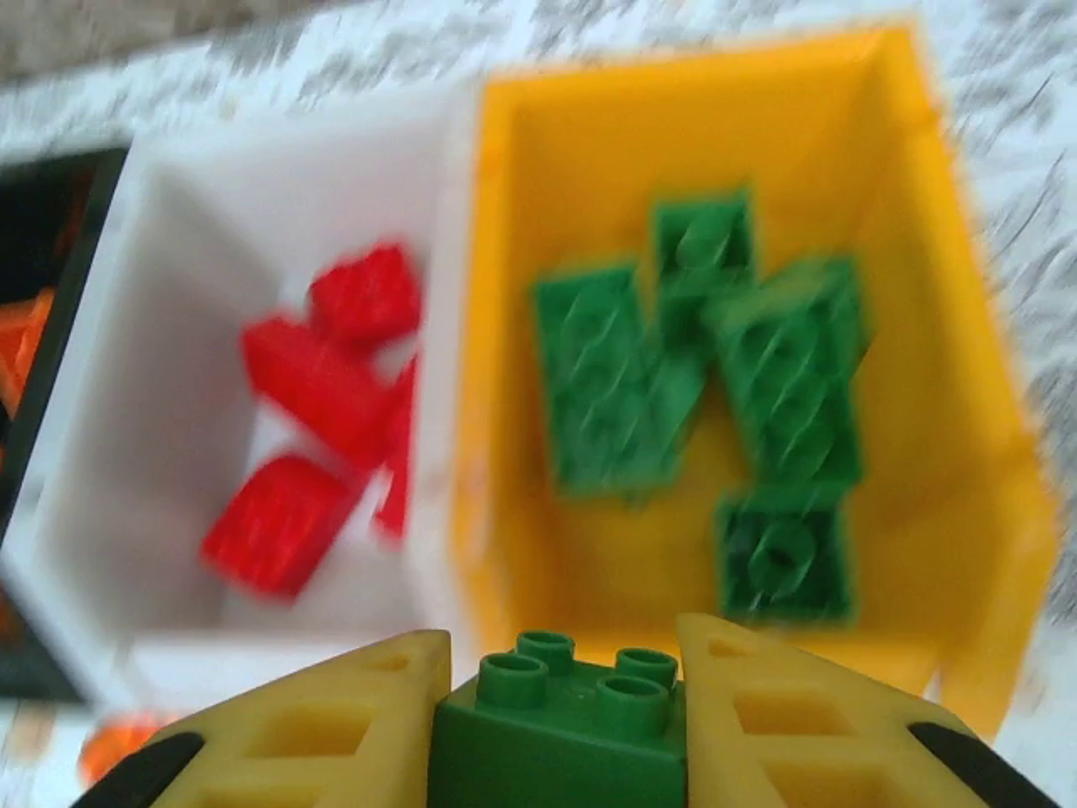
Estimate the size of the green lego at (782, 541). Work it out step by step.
Actual size ~ 3.3 cm
Opposite edges: (779, 489), (787, 622)
Size in pixels = sqrt((787 - 779)**2 + (622 - 489)**2) = 133 px
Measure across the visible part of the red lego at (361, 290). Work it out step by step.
Actual size ~ 3.5 cm
Opposite edges: (349, 258), (383, 343)
Size in pixels = sqrt((383 - 349)**2 + (343 - 258)**2) = 92 px
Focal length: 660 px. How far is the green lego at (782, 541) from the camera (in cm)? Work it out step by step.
Distance from the camera = focal length * actual size / size in pixels = 660 * 3.3 / 133 = 16.4 cm
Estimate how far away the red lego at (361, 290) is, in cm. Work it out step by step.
Distance from the camera = focal length * actual size / size in pixels = 660 * 3.5 / 92 = 25.1 cm
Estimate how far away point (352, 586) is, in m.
0.23
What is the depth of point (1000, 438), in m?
0.13
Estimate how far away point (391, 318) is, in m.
0.24
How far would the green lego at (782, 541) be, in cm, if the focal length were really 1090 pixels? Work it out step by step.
Distance from the camera = focal length * actual size / size in pixels = 1090 * 3.3 / 133 = 27.0 cm
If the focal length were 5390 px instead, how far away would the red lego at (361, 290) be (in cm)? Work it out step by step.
Distance from the camera = focal length * actual size / size in pixels = 5390 * 3.5 / 92 = 205.1 cm
